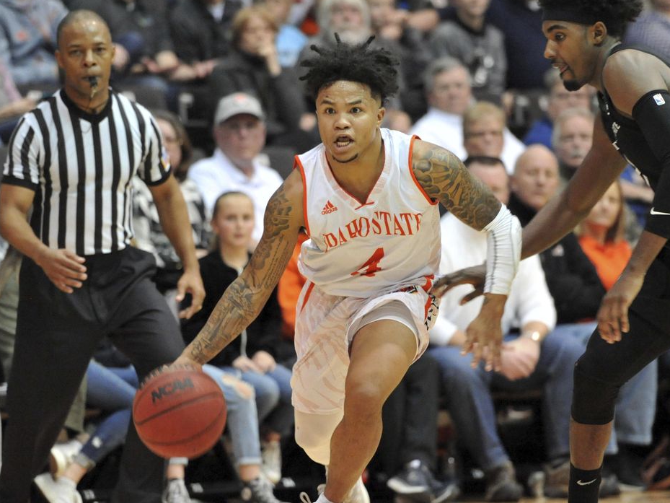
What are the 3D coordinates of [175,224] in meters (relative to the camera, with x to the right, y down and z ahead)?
(-0.72, -0.12, 11.25)

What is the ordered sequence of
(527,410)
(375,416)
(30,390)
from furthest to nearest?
(527,410) → (30,390) → (375,416)

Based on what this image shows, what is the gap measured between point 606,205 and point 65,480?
463cm

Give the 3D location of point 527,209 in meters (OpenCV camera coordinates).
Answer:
(1.22, -0.26, 15.74)

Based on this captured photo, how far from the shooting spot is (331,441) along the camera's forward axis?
9.13m

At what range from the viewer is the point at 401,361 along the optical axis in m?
8.90

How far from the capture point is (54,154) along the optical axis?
10.8 metres

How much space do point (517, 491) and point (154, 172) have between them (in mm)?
3848

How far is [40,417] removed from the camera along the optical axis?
34.9 feet

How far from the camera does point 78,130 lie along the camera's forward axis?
428 inches

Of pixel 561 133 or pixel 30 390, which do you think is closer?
pixel 30 390

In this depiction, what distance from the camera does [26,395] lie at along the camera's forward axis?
1062 centimetres

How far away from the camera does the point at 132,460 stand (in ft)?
35.4

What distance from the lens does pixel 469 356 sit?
1439cm

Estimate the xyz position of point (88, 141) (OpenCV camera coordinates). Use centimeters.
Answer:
(-107, -48, 1086)

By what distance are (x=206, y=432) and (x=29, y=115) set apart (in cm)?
236

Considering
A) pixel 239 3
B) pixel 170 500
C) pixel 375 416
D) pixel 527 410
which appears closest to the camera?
pixel 375 416

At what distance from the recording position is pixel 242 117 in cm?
1628

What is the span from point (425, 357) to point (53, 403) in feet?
13.0

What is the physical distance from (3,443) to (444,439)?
4.52 m

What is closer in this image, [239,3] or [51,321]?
[51,321]

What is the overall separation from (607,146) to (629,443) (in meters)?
5.65
